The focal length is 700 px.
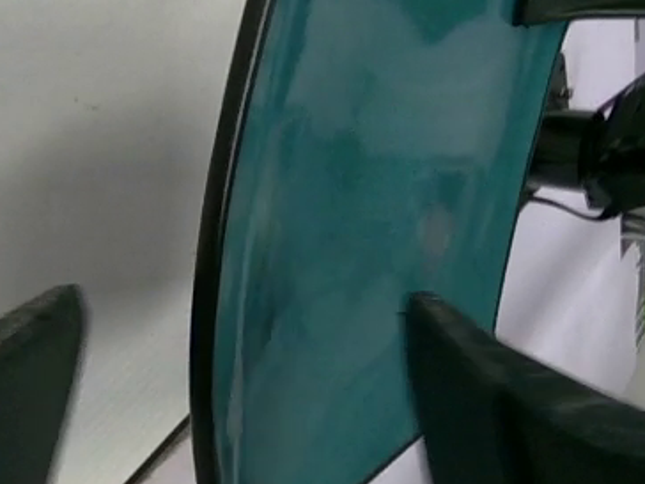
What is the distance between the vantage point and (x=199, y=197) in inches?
12.59

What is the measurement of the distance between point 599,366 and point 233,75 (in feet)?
2.955

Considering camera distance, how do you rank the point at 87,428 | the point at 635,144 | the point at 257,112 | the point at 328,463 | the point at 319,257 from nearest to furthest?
1. the point at 257,112
2. the point at 319,257
3. the point at 328,463
4. the point at 87,428
5. the point at 635,144

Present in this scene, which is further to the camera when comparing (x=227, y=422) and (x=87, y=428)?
(x=87, y=428)

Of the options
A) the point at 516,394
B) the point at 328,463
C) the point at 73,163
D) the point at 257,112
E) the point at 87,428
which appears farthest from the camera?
the point at 87,428

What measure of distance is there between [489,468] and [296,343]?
2.59 inches

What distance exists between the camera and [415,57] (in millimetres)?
177

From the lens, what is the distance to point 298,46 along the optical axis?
12.6 cm

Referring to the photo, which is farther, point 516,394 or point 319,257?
point 319,257

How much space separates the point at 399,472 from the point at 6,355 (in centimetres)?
46.5

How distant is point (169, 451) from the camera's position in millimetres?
335

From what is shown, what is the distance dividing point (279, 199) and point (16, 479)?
6.7cm

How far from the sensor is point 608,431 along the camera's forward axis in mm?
76

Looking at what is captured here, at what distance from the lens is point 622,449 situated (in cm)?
6.6

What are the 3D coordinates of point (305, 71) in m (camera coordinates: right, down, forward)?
(-0.003, -0.032, 0.131)

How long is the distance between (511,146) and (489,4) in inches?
2.41

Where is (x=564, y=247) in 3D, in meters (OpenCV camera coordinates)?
(0.244, 0.005, 0.728)

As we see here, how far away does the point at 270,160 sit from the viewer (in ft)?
0.416

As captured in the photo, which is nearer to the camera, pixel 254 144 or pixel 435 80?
pixel 254 144

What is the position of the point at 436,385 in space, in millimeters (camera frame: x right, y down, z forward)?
(19, 25, 122)

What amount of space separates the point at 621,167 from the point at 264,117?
42.0cm

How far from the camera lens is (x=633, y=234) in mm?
868

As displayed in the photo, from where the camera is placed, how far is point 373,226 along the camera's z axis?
6.95 inches
